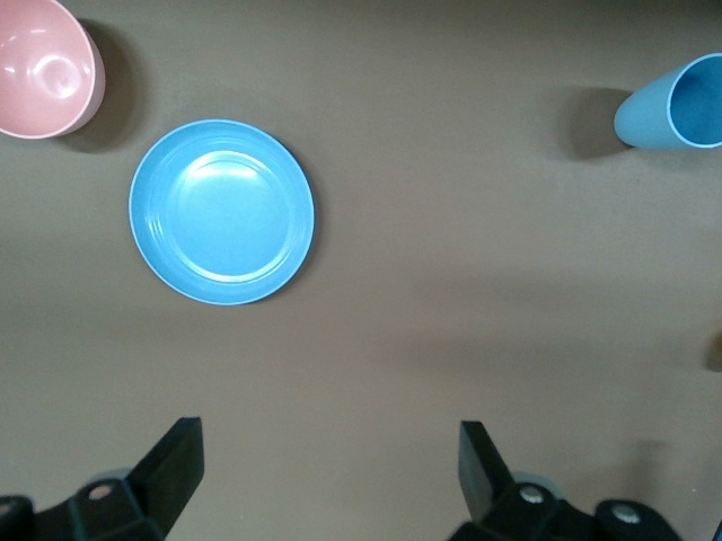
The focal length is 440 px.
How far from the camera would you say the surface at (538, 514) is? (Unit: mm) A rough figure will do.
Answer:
It's roughly 98 millimetres from the lens.
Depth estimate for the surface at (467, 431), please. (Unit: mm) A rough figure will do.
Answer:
Depth: 138 millimetres.
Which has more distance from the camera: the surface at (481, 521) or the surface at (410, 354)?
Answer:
The surface at (410, 354) is the more distant one.
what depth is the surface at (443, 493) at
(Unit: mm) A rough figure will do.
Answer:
563 millimetres or so.
